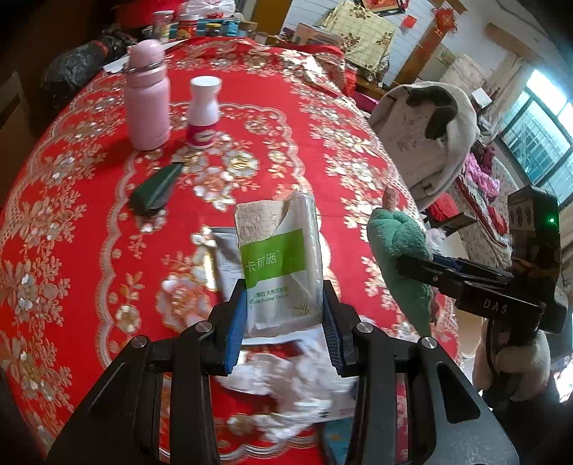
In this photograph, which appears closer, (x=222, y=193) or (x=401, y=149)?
(x=222, y=193)

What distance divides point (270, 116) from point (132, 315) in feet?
1.364

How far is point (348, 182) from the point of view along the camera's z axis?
1.201 ft

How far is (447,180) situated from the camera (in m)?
0.656

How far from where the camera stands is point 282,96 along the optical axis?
18.64 inches

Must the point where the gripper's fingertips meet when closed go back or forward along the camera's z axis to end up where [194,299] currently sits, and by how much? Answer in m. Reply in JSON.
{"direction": "forward", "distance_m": 0.074}

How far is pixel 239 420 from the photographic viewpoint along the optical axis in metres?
0.154

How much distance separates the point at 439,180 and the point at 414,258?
29.23 inches

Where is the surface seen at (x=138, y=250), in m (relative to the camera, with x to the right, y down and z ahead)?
(-0.161, 0.018, 0.207)

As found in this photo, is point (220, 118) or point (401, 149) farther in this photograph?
point (401, 149)

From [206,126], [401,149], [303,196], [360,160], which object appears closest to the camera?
[303,196]

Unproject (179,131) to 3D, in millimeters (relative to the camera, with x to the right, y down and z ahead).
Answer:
(-175, -171, 312)

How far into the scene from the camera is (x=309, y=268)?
0.109m

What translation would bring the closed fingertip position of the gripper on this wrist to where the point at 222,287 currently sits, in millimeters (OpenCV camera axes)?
(-63, 21, 88)

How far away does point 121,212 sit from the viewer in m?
0.219

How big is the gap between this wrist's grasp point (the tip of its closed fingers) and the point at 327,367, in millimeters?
69

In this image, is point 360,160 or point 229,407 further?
point 360,160

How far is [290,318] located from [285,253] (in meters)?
0.033

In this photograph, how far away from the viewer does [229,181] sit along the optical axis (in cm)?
29.1

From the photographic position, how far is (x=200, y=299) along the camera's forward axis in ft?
0.676

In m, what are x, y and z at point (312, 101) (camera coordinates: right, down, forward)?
(0.077, -0.353, 0.507)

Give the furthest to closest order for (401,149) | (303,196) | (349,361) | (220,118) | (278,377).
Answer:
1. (401,149)
2. (220,118)
3. (278,377)
4. (303,196)
5. (349,361)

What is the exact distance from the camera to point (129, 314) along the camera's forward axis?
173mm

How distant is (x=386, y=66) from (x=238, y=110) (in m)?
2.929

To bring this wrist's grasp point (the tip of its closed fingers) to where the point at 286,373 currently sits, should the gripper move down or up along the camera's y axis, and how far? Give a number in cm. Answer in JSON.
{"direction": "down", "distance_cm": 7.5}
